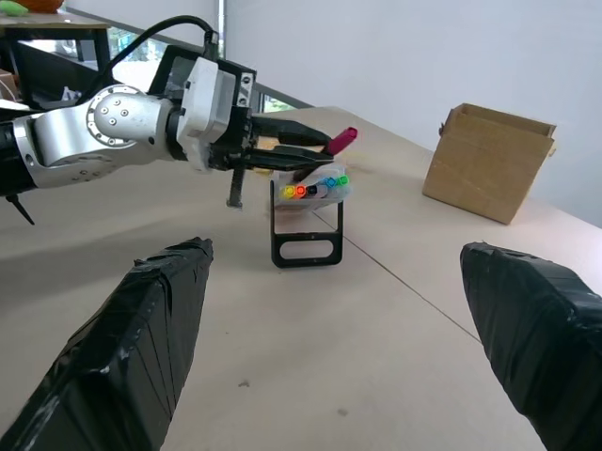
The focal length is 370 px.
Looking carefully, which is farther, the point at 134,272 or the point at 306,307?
the point at 306,307

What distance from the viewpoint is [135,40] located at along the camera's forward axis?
0.319 m

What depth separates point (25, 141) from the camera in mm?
282

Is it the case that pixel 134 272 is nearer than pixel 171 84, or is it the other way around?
pixel 134 272

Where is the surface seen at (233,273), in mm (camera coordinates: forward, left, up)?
(370, 62, -48)

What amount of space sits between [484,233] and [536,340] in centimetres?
46.9

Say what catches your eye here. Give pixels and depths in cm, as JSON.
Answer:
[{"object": "pen holder", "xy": [307, 246], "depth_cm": 41.1}]

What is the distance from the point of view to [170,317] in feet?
0.240

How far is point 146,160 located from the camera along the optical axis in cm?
31.4

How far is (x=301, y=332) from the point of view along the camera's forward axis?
319mm

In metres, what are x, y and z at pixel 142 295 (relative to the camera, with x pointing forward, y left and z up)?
(0.067, 0.028, -0.013)

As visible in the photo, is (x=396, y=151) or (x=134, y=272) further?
(x=396, y=151)

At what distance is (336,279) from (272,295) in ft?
0.233

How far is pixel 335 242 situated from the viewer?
1.278ft

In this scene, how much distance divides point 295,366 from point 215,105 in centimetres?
20.4

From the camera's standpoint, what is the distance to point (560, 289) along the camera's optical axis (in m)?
0.067

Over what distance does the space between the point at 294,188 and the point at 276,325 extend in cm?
12.5

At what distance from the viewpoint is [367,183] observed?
0.575 metres
